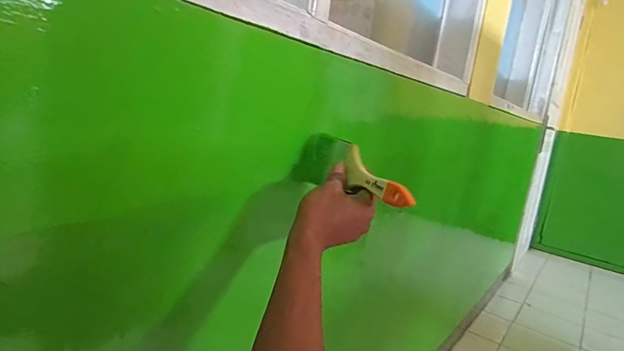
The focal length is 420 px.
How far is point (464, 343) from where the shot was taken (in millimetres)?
1876

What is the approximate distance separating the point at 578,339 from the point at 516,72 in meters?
1.528

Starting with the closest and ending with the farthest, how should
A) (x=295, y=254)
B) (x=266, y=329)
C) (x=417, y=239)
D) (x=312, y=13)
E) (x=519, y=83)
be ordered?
(x=266, y=329)
(x=295, y=254)
(x=312, y=13)
(x=417, y=239)
(x=519, y=83)

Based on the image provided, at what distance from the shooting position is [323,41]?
614mm

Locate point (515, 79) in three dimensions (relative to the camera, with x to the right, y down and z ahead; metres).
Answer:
(1.081, -0.512, 2.210)

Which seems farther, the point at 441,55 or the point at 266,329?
the point at 441,55

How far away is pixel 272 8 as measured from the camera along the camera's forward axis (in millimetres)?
514

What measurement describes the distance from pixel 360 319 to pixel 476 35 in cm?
94.4

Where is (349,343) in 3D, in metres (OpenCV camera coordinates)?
(0.118, 0.532, 1.311)

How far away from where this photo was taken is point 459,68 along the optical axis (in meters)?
1.237

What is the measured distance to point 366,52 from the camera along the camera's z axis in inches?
29.06

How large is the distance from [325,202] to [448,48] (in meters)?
0.976

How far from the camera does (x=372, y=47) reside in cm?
73.2

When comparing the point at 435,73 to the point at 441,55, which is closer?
the point at 435,73

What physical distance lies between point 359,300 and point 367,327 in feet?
0.288

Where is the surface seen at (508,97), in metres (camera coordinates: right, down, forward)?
(1.021, -0.405, 2.160)

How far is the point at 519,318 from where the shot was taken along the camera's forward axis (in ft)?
7.889

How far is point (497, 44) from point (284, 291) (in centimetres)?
136.2

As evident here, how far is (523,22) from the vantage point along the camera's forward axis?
87.98 inches

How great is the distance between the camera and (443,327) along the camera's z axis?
1618 millimetres

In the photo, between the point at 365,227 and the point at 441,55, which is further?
the point at 441,55

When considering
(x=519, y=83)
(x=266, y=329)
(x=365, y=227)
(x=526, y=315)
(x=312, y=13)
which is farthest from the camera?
(x=526, y=315)

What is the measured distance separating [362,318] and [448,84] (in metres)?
0.779
